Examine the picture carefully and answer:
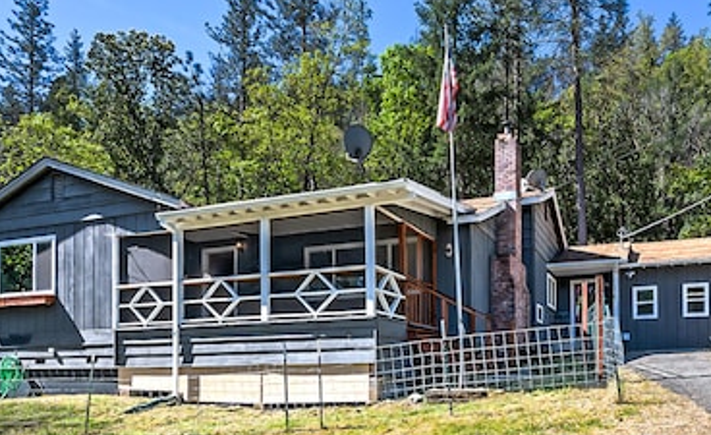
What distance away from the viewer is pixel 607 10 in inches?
906

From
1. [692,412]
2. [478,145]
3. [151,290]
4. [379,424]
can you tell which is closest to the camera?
[692,412]

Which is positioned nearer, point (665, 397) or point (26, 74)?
point (665, 397)

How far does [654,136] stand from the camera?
27.5 m

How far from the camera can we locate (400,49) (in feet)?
93.6

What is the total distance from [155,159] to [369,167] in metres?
8.08

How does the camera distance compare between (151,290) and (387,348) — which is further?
(151,290)

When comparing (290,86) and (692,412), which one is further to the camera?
(290,86)

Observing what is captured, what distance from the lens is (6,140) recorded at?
2552 cm

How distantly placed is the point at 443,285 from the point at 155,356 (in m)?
5.48

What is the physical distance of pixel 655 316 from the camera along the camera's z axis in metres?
16.1

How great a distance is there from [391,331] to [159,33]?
18799mm

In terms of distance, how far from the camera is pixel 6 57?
120ft

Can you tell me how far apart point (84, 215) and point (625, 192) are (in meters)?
20.9

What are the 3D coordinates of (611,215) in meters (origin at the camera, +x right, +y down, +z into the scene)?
(10.79, -0.11, 26.56)

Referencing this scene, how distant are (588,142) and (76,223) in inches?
813

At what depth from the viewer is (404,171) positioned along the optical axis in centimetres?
2584

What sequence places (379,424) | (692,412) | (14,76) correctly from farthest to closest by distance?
(14,76), (379,424), (692,412)

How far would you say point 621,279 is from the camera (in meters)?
16.7

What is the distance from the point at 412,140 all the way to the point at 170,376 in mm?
16578

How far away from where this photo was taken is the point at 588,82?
2534cm

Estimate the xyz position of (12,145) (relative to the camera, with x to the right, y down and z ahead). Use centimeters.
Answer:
(-1214, -244, 2584)

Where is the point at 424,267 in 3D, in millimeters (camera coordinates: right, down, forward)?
(1356, 985, 12665)
